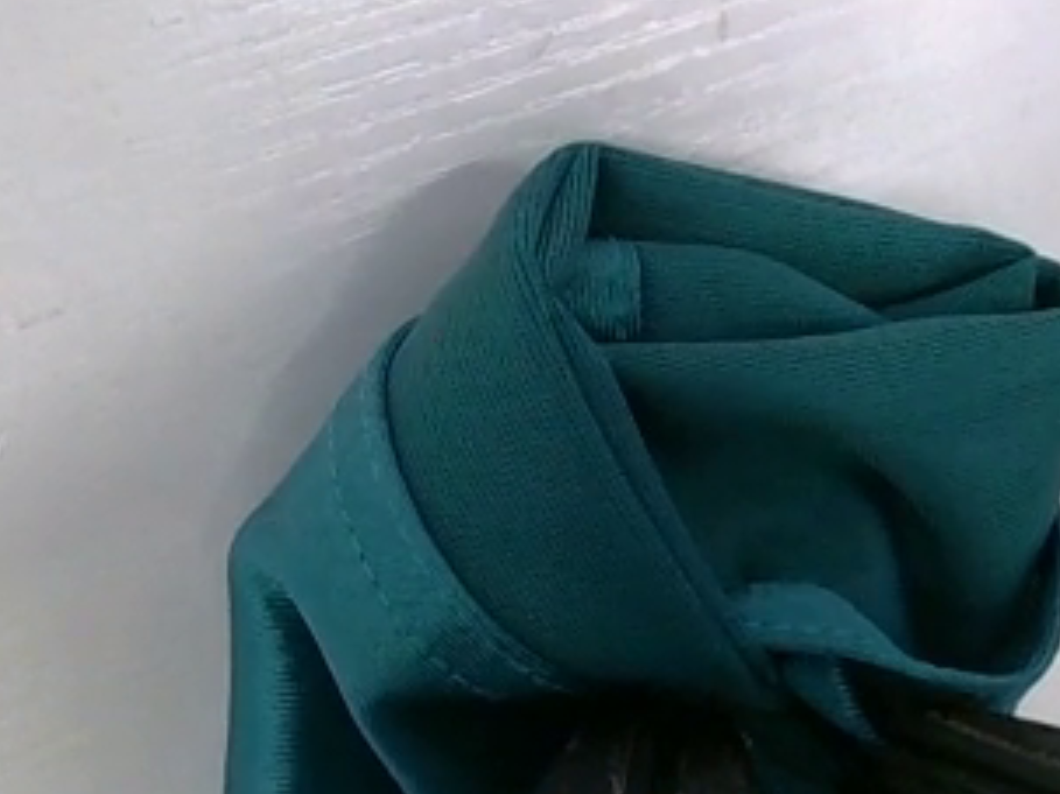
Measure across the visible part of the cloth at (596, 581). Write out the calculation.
Actual span ≈ 8.2 cm
Endpoints: (243, 528), (1052, 650)
Apparent span = √((1052 − 243)² + (650 − 528)²) = 818 px
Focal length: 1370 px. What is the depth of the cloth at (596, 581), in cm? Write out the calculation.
Distance from the camera = focal length × actual span ÷ apparent span = 1370 × 8.2 ÷ 818 = 13.7 cm
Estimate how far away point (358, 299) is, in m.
0.142
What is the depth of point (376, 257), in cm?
14.1
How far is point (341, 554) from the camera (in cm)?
12.7
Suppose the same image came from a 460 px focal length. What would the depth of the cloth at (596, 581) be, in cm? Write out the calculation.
Distance from the camera = focal length × actual span ÷ apparent span = 460 × 8.2 ÷ 818 = 4.6 cm
